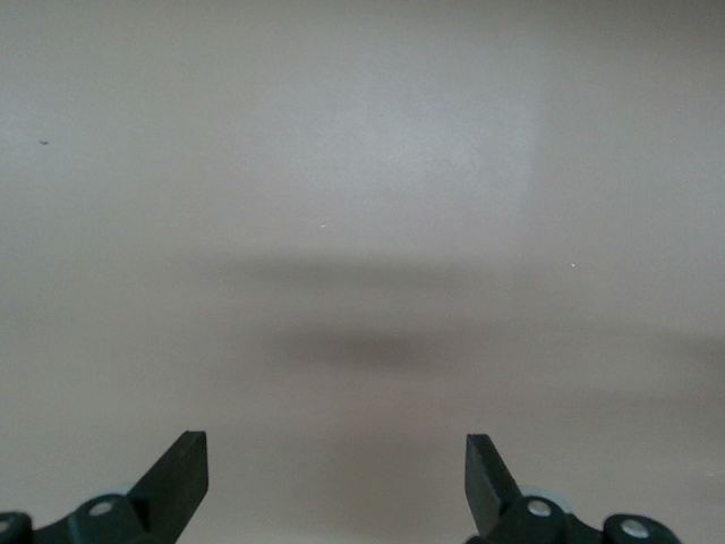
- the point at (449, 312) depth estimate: 48.9 centimeters
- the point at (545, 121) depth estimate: 45.1 centimeters
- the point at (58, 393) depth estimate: 52.1 centimeters
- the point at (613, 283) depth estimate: 47.7 centimeters
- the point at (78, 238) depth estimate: 48.8 centimeters
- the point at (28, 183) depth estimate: 47.9 centimeters
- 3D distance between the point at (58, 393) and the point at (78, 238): 19.1 centimeters
